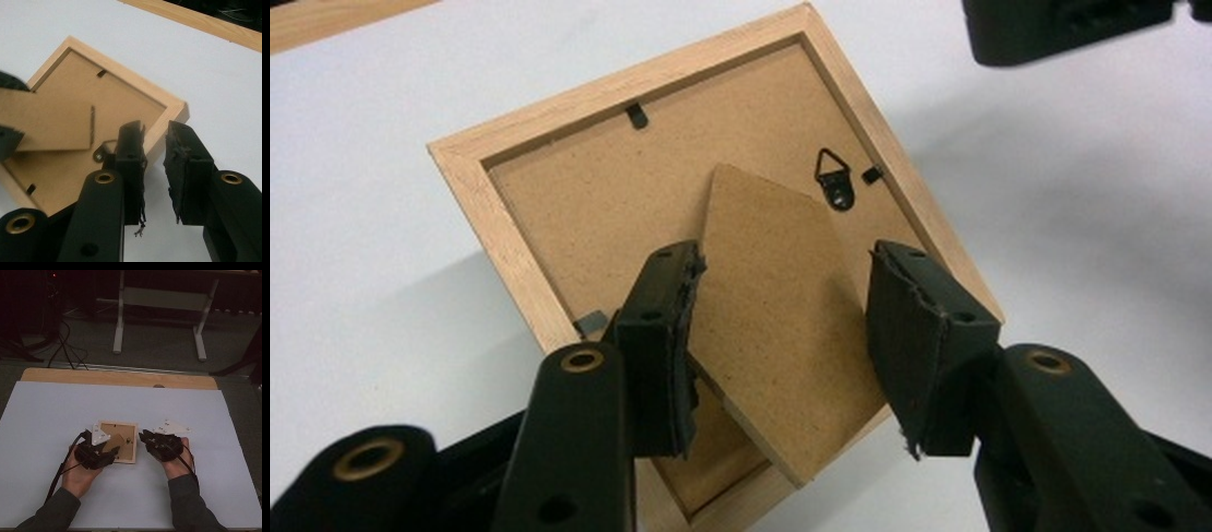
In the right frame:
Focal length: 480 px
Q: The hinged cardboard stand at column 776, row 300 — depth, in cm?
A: 9.6 cm
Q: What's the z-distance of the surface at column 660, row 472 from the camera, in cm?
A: 9.8 cm
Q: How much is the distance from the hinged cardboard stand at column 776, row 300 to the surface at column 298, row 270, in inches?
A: 7.7 in
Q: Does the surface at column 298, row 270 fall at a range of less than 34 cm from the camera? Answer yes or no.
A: yes
